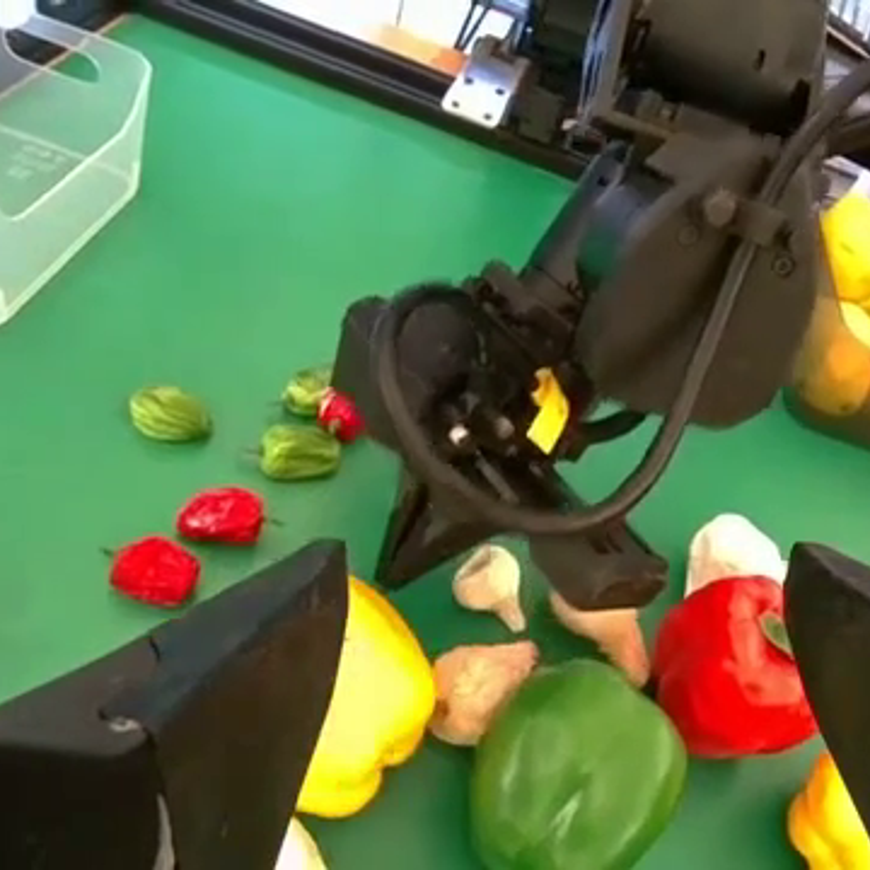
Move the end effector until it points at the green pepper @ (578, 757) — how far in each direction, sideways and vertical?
right by 1.8 centimetres, then down by 14.6 centimetres
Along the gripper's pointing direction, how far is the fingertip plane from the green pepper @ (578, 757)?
about 12.8 centimetres
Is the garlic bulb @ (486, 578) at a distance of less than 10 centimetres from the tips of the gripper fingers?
no
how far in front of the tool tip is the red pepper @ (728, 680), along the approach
about 17.1 centimetres
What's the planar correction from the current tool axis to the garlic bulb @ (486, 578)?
left by 1.6 centimetres, then down by 13.1 centimetres
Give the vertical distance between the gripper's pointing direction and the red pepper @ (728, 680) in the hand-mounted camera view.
down by 14.5 centimetres
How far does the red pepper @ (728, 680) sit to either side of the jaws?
right by 8.4 centimetres
